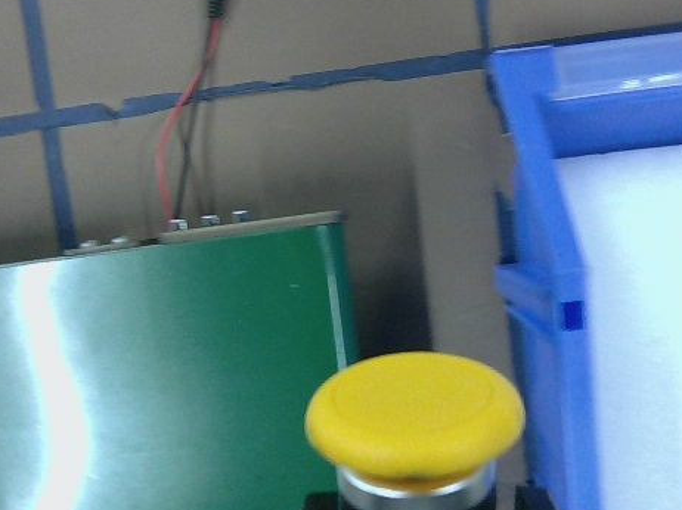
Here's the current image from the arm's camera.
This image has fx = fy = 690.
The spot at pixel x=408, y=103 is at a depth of 0.37 metres.
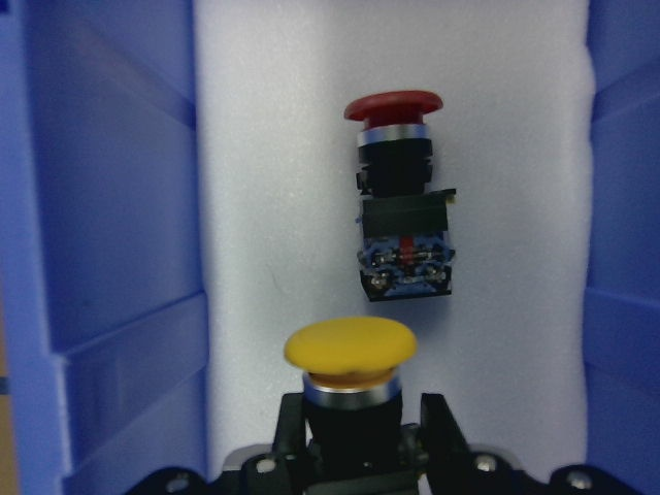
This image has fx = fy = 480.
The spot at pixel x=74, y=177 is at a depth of 0.12 metres.
